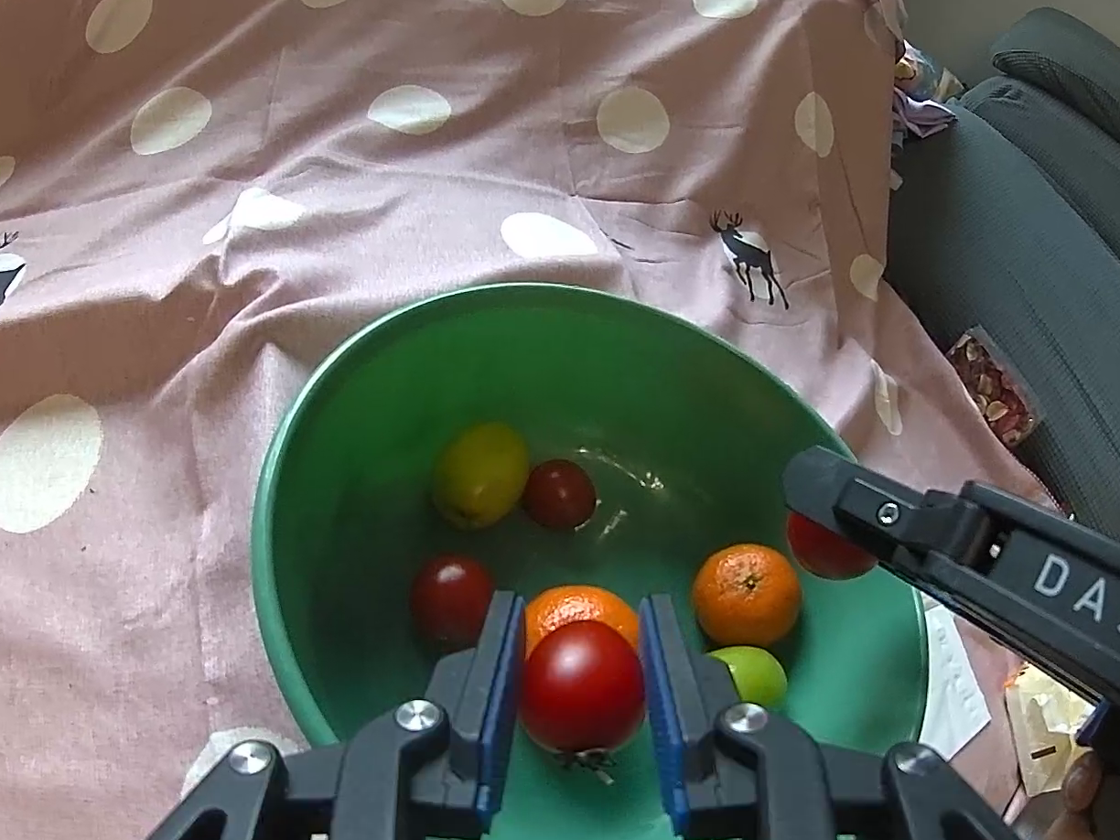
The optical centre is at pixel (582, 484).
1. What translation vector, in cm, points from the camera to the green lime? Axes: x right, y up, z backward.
(5.8, -7.2, -18.0)
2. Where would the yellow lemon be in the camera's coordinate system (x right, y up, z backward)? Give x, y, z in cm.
(-3.8, -0.1, -19.8)
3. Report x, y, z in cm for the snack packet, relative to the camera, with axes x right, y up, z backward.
(41.0, 7.2, -45.5)
